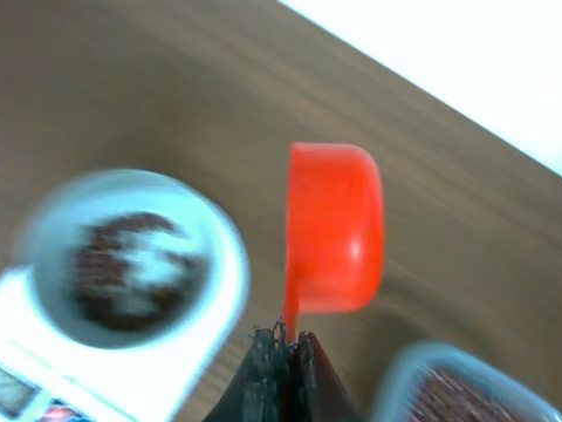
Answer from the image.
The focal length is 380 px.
distance camera to pixel (433, 167):
44.2 cm.
depth to pixel (526, 152):
48.7 cm.
the white bowl at (132, 264) / the red scoop at (333, 229) distance:
22.4 cm.
depth order the red scoop at (333, 229) vs pixel (64, 372) - farther:
Pixel (64, 372).
pixel (533, 246)-pixel (163, 219) closer to camera:
Pixel (163, 219).
